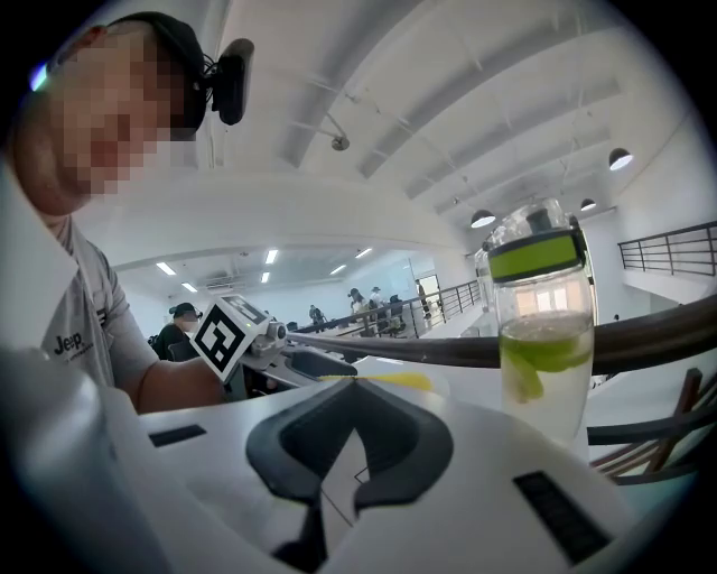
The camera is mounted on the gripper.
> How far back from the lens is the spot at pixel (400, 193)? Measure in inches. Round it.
150 inches
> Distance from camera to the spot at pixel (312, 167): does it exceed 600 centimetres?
no
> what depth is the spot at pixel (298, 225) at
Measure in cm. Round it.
229 centimetres
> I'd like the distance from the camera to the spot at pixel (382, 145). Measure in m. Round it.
2.45 metres
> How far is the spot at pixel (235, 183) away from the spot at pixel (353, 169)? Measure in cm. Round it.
214 centimetres
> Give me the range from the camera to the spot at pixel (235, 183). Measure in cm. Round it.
181 centimetres
